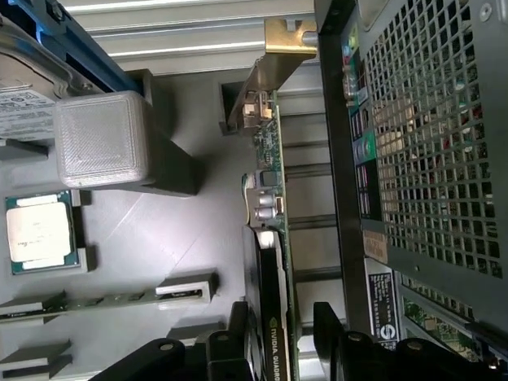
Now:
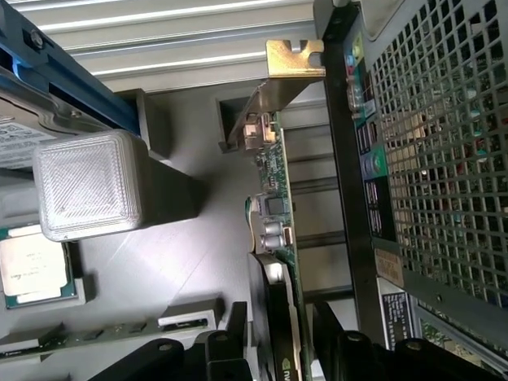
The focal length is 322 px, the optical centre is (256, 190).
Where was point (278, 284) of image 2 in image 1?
[268, 249]
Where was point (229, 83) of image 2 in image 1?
[231, 69]
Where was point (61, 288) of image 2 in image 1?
[64, 257]
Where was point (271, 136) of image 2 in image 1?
[268, 113]
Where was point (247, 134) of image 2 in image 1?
[246, 113]
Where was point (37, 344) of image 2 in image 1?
[41, 307]
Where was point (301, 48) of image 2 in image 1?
[296, 27]
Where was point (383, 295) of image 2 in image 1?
[370, 275]
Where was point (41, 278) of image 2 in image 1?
[46, 247]
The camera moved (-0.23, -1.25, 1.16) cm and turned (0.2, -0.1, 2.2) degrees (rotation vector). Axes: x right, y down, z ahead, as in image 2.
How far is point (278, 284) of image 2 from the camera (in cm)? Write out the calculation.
In image 1: (268, 249)
Lens distortion: small
Without the rotation = (268, 249) rotated by (-0.2, 0.1, -2.2) degrees = (271, 250)
Disparity in y = 250 - 284 = -34 px
Pixels from centre = 250 - 190 = 60 px
Depth = (focal length * move down - pixels from centre * move ahead) / disparity = (322 * (-1.25) - 60 * 1.16) / (-34) = (-402.5 - 69.6) / (-34) = -472.1 / (-34) = 13.9 cm
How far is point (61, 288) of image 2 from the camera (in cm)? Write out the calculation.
In image 1: (64, 257)
Lens distortion: small
Without the rotation = (64, 257) rotated by (-0.2, 0.1, -2.2) degrees = (67, 265)
Disparity in y = 265 - 288 = -23 px
Pixels from centre = 265 - 190 = 75 px
Depth = (focal length * move down - pixels from centre * move ahead) / disparity = (322 * (-1.25) - 75 * 1.16) / (-23) = (-402.5 - 87) / (-23) = -489.5 / (-23) = 21.3 cm
